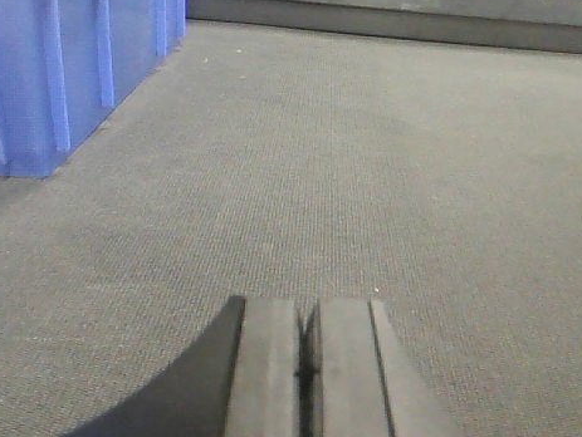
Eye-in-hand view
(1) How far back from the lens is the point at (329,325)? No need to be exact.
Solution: 4 in.
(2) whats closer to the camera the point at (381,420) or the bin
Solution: The point at (381,420).
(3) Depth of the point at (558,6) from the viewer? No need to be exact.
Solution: 39 in.
